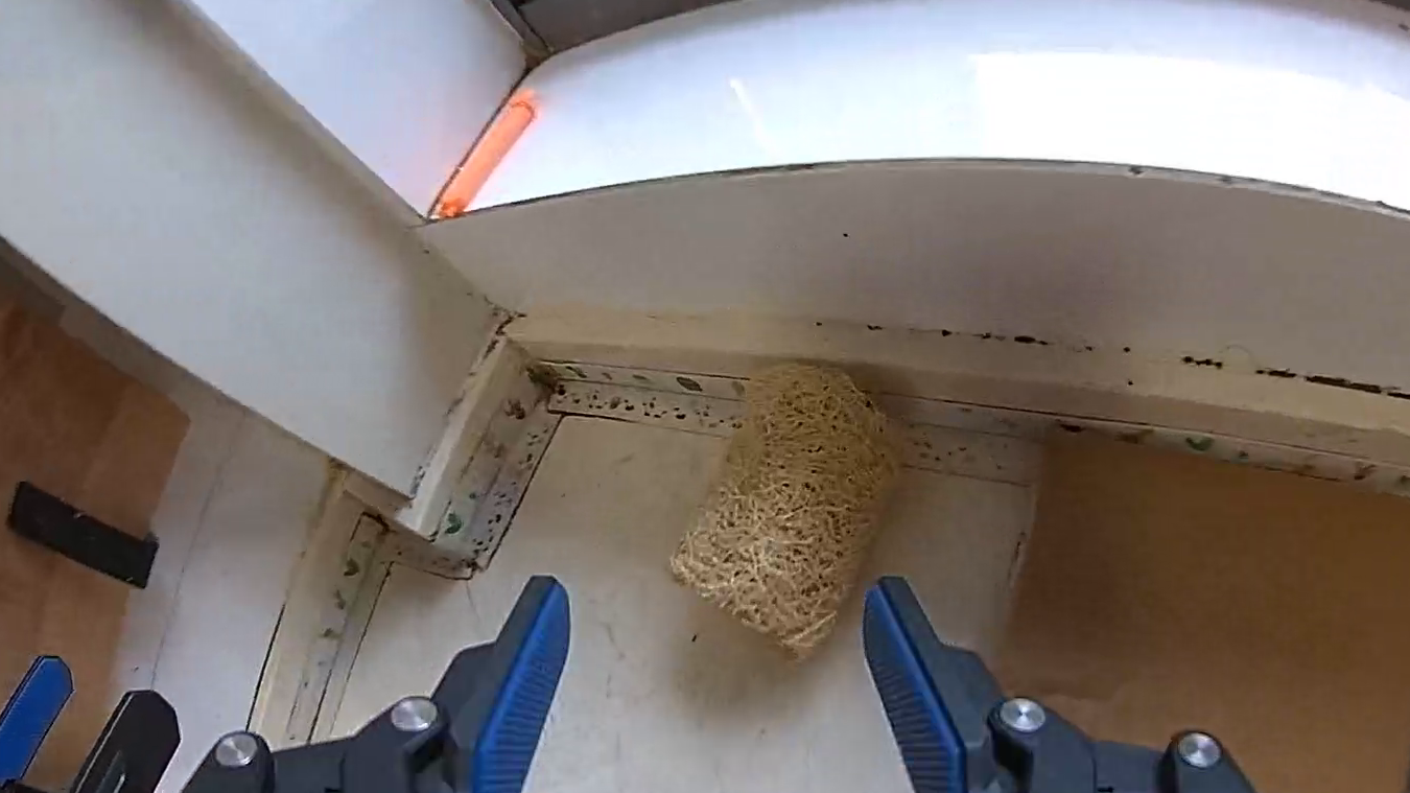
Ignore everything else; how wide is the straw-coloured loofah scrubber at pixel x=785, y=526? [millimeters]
54 millimeters
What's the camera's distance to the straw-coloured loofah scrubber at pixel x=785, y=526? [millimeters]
187 millimeters
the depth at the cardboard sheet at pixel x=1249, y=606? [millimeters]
136 millimeters
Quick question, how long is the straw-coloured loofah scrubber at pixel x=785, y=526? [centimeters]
8.5 centimeters
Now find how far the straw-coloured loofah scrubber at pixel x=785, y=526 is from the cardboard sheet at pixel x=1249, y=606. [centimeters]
15.1 centimeters
